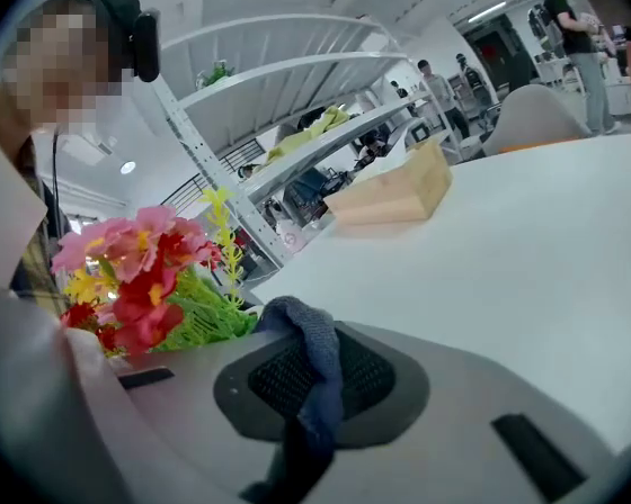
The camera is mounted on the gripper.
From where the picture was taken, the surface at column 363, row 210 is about 29.5 cm away.
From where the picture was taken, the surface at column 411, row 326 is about 11.9 cm away.
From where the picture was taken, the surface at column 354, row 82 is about 109.8 cm away.
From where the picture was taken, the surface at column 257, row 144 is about 644.4 cm away.
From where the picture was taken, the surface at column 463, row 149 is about 113.0 cm away.
